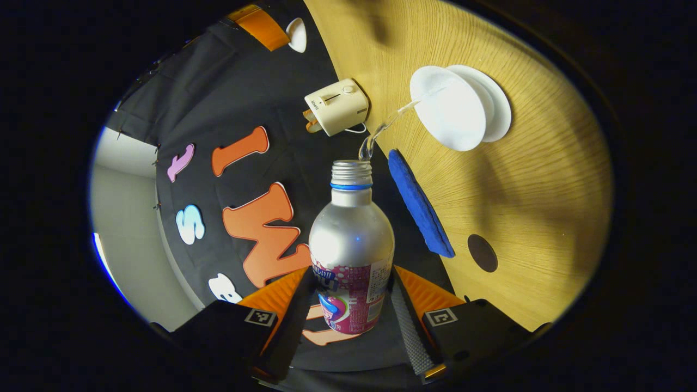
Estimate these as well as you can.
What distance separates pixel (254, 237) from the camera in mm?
519
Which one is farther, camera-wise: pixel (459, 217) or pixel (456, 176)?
pixel (459, 217)
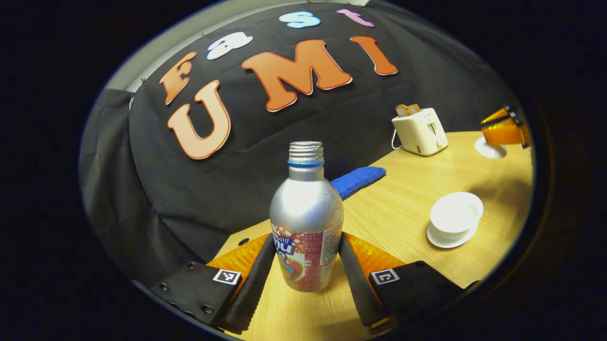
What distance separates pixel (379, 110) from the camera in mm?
481
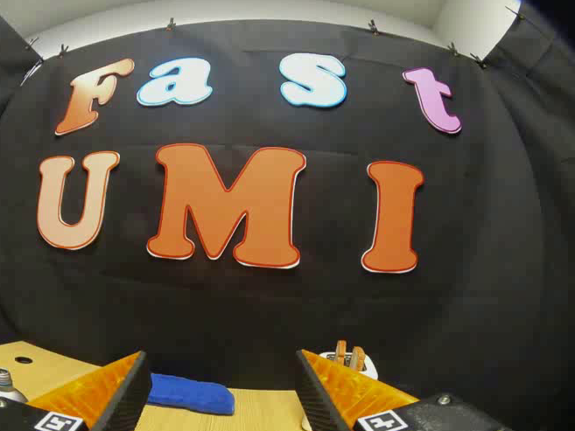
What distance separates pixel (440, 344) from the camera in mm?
567
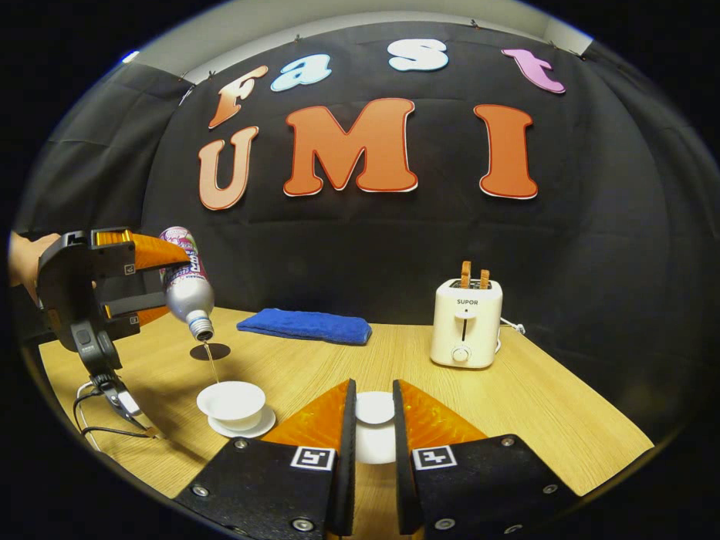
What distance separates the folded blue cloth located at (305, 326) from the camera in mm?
571
